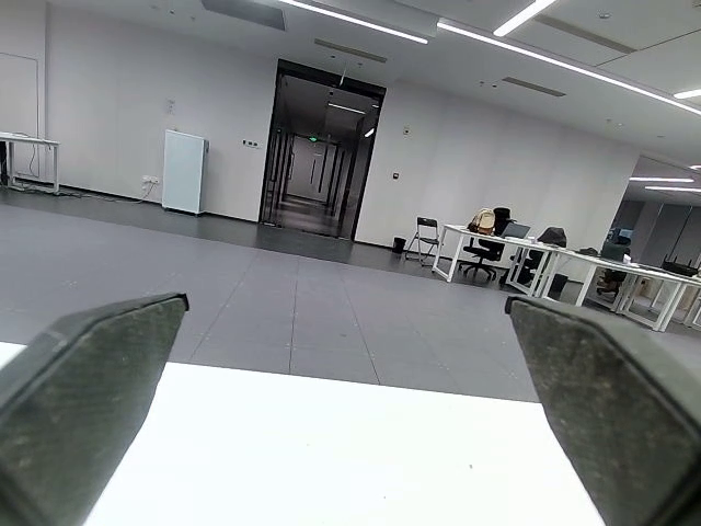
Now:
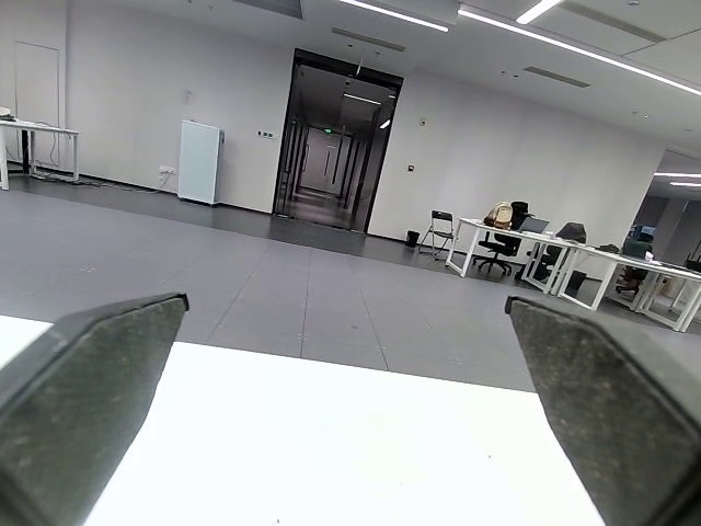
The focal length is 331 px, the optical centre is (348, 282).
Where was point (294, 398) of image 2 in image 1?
[282, 415]
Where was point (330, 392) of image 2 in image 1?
[318, 408]
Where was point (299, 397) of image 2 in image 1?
[288, 414]
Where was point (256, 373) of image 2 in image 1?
[244, 391]
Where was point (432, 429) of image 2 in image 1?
[419, 441]
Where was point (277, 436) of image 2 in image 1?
[266, 455]
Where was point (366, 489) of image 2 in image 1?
[355, 505]
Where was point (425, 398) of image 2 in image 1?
[412, 410]
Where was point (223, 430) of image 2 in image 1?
[212, 451]
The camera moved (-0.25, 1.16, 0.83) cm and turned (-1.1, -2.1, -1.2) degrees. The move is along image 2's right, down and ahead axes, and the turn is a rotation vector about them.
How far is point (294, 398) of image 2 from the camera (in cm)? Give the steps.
In image 1: (282, 415)
Lens distortion: small
Corrected for the turn = (282, 415) rotated by (1.1, 2.1, 1.2) degrees = (292, 406)
Parallax in y = 406 - 398 = 8 px, too small to triangulate
Depth by eye ≈ 37.2 cm
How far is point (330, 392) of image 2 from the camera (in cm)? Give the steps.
In image 1: (318, 408)
Lens distortion: small
Corrected for the turn = (318, 408) rotated by (1.1, 2.1, 1.2) degrees = (328, 400)
Parallax in y = 400 - 392 = 8 px, too small to triangulate
Depth by eye ≈ 39.3 cm
